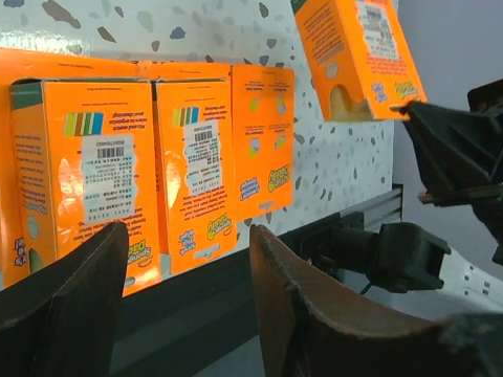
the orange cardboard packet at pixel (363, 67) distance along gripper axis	0.171 m.
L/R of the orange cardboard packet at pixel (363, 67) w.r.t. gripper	Right.
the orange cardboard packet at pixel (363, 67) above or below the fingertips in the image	Above.
